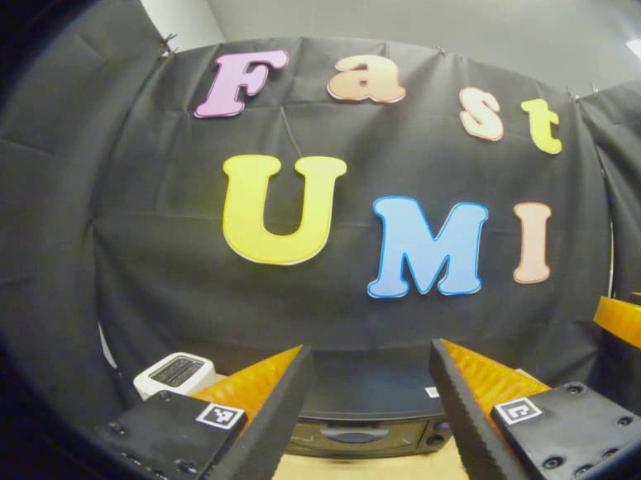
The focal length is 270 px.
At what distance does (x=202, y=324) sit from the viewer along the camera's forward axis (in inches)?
29.19

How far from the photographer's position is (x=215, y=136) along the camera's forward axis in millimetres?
748

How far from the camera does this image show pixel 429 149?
0.720 meters

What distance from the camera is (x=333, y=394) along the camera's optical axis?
0.422 meters

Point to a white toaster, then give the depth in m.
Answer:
(174,373), 0.465 m

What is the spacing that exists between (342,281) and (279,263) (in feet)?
0.598

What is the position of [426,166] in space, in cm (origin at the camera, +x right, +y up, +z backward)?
(31.5, 25.4, -72.3)

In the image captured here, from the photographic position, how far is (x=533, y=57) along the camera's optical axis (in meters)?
0.665

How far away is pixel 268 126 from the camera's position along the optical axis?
74.2 centimetres

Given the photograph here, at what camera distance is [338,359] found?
0.579 m

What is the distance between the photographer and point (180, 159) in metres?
0.752

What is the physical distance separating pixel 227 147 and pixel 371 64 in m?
0.593

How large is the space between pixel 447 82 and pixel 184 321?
1288 mm

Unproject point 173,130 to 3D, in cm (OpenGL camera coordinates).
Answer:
(-54.0, 42.1, -75.5)

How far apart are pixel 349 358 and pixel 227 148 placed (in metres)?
0.759

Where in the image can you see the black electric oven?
[364, 423]
